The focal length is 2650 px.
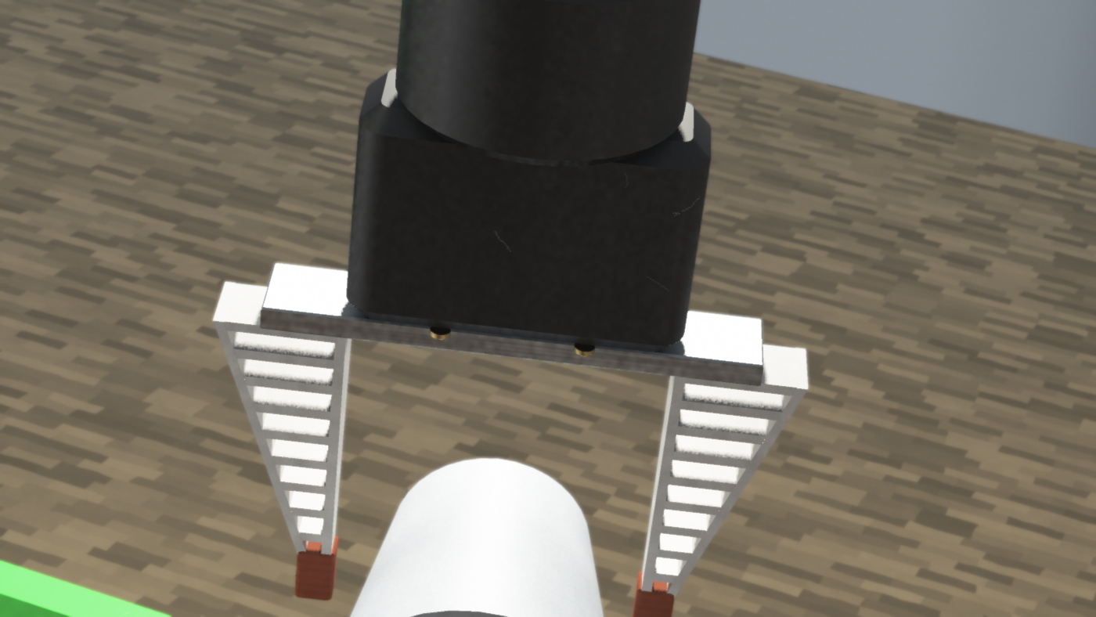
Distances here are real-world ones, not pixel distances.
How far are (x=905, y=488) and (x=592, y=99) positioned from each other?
3.050 meters

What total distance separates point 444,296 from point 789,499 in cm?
291.5

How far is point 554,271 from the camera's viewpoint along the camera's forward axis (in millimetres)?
608

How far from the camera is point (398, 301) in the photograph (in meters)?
0.614

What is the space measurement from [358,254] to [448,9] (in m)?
0.072

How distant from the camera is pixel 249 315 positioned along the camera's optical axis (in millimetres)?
630

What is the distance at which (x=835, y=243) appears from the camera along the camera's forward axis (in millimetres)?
4337

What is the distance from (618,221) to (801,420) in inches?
123.72

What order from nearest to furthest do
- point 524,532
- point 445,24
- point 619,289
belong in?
point 445,24 → point 619,289 → point 524,532

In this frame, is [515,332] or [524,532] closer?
[515,332]

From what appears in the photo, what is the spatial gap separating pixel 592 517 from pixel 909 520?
42.9cm

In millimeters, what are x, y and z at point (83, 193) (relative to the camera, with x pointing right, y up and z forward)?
(-726, 180, 4147)

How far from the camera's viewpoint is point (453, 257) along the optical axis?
607 millimetres

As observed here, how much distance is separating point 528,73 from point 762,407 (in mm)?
115

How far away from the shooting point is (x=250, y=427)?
349.9 centimetres

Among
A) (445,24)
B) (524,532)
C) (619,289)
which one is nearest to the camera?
(445,24)

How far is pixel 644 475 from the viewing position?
350.9 centimetres

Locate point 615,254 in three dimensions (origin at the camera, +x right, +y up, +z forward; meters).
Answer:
(0.015, 0.012, 0.605)

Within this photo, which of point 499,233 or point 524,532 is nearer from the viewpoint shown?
point 499,233

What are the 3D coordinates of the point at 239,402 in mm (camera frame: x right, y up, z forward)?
(-414, -125, 3561)

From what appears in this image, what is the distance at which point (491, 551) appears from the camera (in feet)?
2.145

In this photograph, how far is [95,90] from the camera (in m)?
4.562
